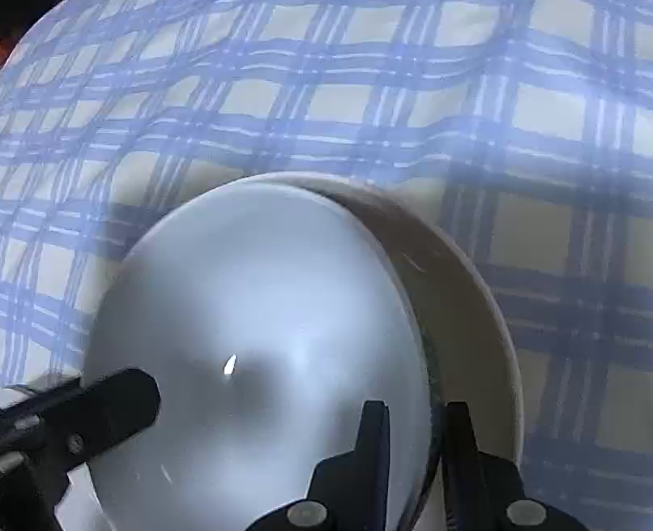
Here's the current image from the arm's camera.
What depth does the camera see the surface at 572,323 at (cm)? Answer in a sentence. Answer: Relative to the camera, the surface at 572,323 sits at a depth of 15.5 cm.
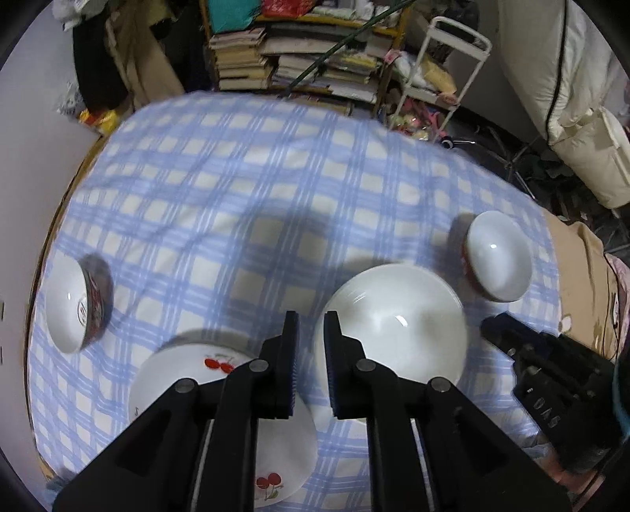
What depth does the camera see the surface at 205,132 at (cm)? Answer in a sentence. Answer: Relative to the camera, the surface at 205,132 sits at a depth of 29.6 cm.
